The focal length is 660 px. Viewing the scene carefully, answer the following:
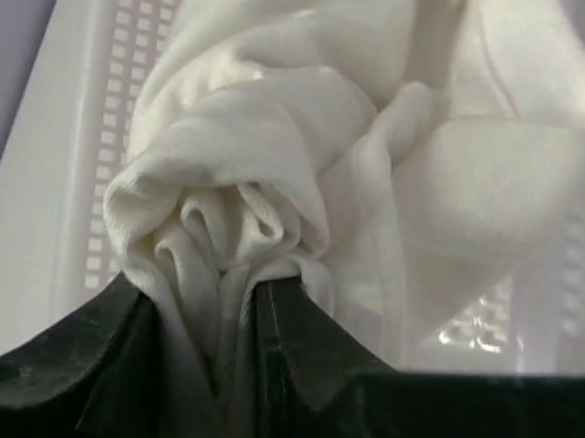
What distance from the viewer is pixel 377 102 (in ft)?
0.487

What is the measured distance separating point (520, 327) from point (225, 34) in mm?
230

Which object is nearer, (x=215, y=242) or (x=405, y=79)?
(x=215, y=242)

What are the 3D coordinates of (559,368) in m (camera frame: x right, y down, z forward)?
(0.116, 0.065, 0.302)

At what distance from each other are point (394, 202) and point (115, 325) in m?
0.070

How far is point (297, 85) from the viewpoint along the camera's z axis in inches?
5.25

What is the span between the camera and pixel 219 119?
4.77 inches

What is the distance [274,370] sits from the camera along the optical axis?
79mm

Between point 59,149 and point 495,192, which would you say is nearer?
point 495,192

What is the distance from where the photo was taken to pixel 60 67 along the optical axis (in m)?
0.587

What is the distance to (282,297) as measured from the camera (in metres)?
0.107

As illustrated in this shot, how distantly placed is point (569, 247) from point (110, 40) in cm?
28.3

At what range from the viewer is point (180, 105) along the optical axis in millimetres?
130

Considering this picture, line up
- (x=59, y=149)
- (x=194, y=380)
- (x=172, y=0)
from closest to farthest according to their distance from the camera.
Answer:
(x=194, y=380) → (x=172, y=0) → (x=59, y=149)

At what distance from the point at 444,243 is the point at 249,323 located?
0.072m

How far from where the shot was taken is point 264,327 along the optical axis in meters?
0.096

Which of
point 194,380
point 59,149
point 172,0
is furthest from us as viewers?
point 59,149

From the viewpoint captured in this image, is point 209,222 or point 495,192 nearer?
point 209,222

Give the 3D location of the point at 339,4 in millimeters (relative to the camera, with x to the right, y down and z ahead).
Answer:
(10, -48, 145)

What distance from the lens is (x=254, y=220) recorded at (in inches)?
4.62

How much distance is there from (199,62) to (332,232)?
4.4 centimetres

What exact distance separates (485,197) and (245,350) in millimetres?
87

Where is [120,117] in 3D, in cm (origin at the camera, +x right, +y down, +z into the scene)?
(-10.6, -6.3, 39.3)
